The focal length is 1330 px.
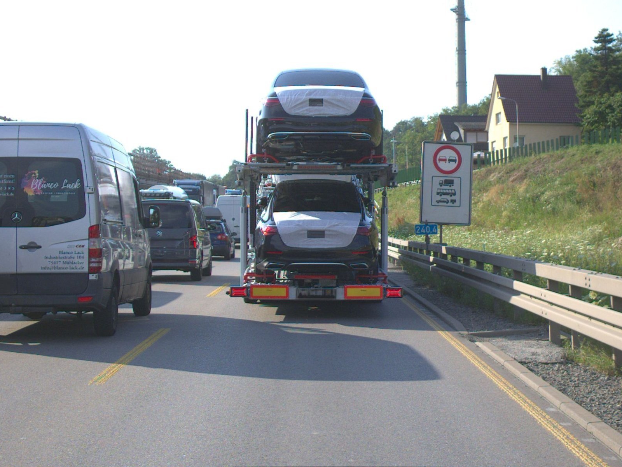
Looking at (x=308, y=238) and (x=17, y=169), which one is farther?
(x=308, y=238)

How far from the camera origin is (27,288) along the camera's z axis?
15155 mm

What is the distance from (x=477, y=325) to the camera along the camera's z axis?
18.6m

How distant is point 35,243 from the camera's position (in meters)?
15.1

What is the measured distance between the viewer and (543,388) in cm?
1160

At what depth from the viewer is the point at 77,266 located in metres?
15.2

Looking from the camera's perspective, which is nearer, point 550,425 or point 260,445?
point 260,445

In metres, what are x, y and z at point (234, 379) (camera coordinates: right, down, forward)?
(-0.72, 1.38, 12.69)

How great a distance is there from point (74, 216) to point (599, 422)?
7.58m

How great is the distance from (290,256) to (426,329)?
7.39ft

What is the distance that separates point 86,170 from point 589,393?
21.6 ft

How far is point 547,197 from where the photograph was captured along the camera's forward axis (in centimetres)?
7369

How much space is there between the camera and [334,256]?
62.3 ft

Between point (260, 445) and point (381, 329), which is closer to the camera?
point (260, 445)

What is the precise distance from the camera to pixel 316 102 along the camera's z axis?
62.0ft

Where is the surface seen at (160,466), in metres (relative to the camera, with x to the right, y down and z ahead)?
(-0.92, 1.41, 8.15)

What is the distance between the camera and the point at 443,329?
17976mm

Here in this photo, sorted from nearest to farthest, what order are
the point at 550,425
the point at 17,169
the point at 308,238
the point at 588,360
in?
the point at 550,425 → the point at 588,360 → the point at 17,169 → the point at 308,238

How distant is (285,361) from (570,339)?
377 centimetres

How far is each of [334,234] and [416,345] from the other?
3673 millimetres

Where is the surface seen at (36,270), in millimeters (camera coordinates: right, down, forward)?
(-3113, 418, 15125)

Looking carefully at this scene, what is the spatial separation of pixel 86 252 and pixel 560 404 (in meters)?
6.65

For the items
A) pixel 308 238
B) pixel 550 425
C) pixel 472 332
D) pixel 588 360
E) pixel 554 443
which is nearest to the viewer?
pixel 554 443
